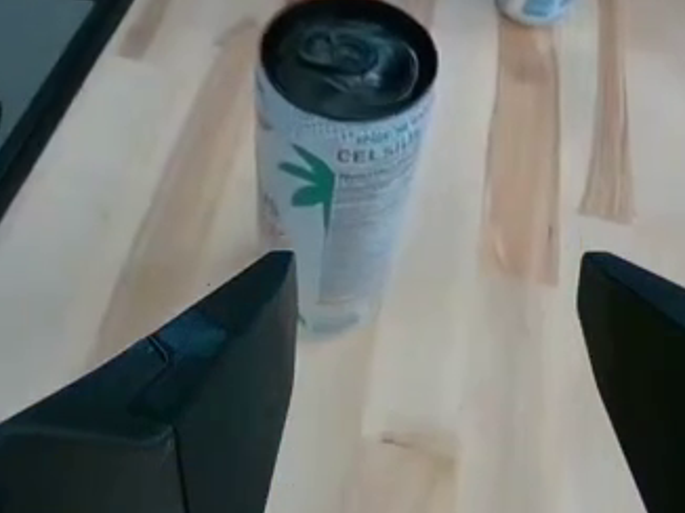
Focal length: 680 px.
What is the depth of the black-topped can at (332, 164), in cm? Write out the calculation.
Actual span ≈ 5.0 cm
Edges: (258, 154), (412, 176)
Span in pixels = sqrt((412 - 258)^2 + (176 - 154)^2) = 156 px
Distance from the camera = focal length * actual span / span in pixels = 680 * 5.0 / 156 = 21.8 cm
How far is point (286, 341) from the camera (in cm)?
9.5
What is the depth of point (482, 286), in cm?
34.0
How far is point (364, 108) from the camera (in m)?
0.20
